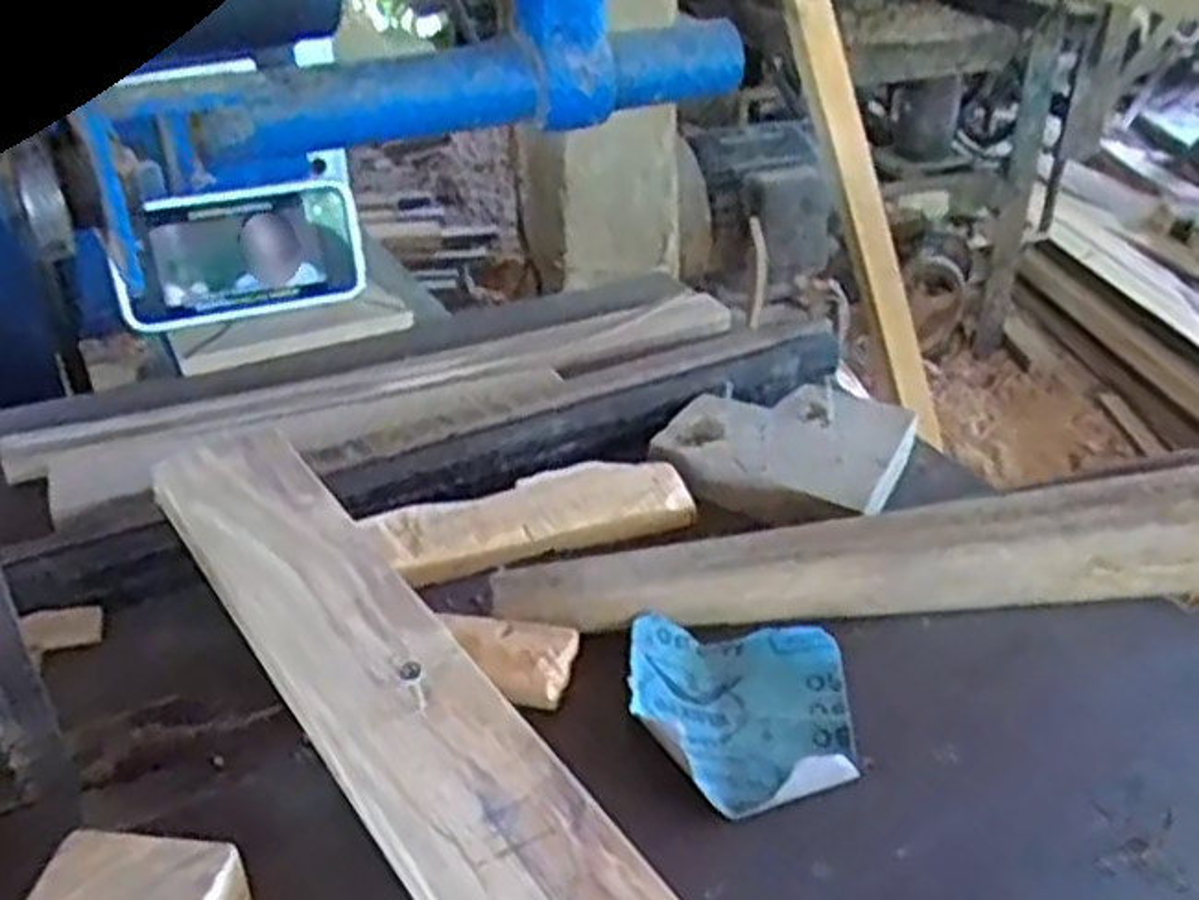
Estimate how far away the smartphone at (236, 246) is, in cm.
72.0
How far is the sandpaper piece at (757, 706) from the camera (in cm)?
43.6
